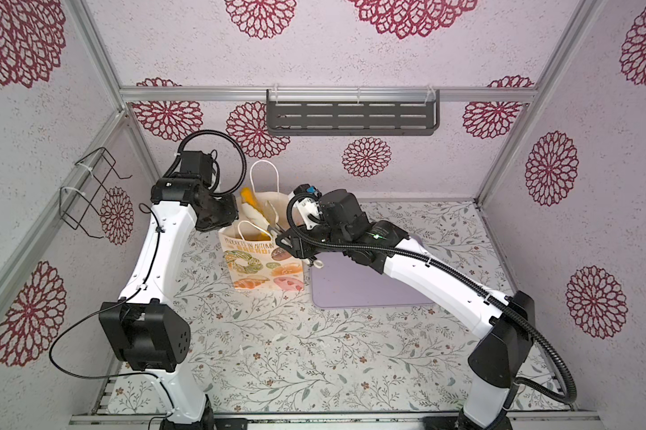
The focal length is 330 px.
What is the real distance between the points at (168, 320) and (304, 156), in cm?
79.6
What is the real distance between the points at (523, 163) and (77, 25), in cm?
129.0
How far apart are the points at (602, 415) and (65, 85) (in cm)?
146.1
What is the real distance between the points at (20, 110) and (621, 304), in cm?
130.9
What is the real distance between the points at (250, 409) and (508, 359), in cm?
59.5
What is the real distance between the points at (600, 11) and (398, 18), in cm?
45.9
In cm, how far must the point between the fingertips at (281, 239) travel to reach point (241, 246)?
11.6
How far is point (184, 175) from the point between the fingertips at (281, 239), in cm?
24.7
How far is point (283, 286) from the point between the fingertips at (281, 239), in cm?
27.8
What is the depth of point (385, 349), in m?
0.893
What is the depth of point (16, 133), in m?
0.636
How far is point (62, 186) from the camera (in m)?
0.745
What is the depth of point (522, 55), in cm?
88.4
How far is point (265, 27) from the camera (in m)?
0.831
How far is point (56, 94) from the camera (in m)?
0.731
